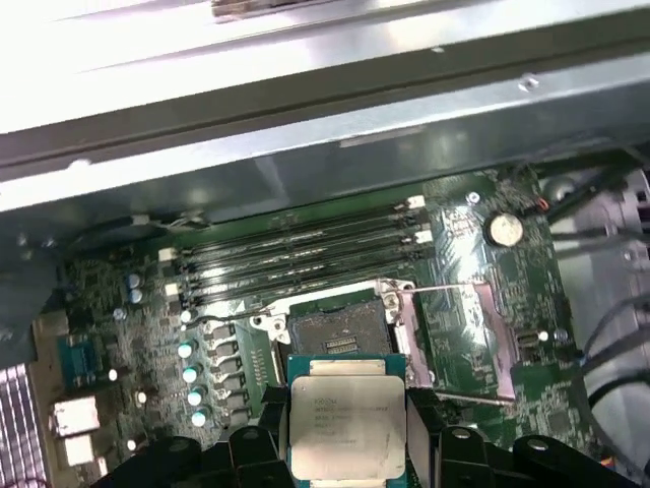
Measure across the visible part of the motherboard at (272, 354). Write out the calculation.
Actual size: about 30.6 cm
Opposite edges: (67, 390), (566, 304)
Size in the image = sqrt((566 - 67)^2 + (390 - 304)^2) = 506 px
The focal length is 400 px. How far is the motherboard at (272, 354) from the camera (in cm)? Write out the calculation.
Depth = focal length * actual size / size in the image = 400 * 30.6 / 506 = 24.2 cm
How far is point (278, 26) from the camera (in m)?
0.277
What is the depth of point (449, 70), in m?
0.101
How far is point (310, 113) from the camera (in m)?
0.101
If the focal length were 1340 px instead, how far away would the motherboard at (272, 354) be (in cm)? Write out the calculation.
Depth = focal length * actual size / size in the image = 1340 * 30.6 / 506 = 81.0 cm
